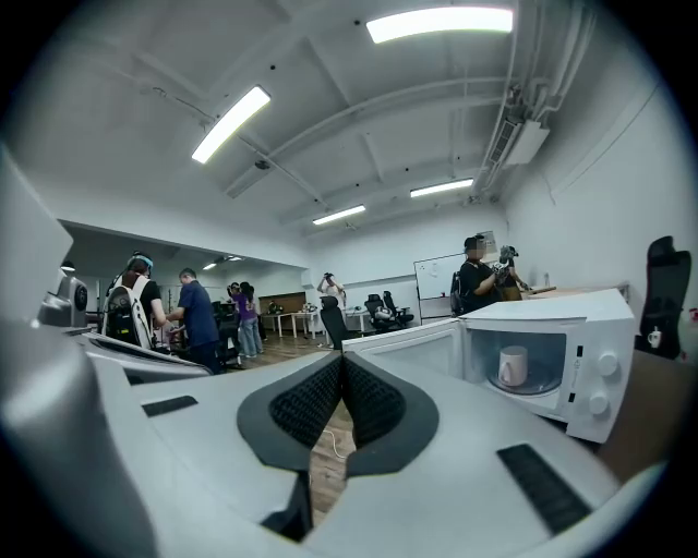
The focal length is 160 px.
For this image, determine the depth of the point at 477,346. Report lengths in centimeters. Estimated at 42.1 cm.
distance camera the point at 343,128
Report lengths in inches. Estimated at 76.8 in.
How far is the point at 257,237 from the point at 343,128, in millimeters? About 2852 mm apart.
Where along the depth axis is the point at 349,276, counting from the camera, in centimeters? Its depth is about 461.0 cm.
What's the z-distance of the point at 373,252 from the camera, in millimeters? The point at 373,252 sits about 4402 mm away.
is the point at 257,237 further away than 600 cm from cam no
